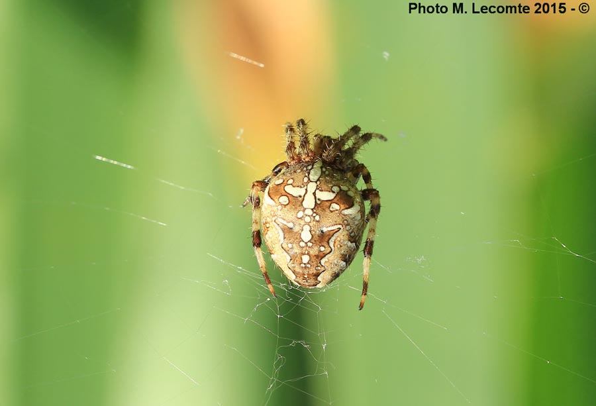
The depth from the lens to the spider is 5.8 centimetres.
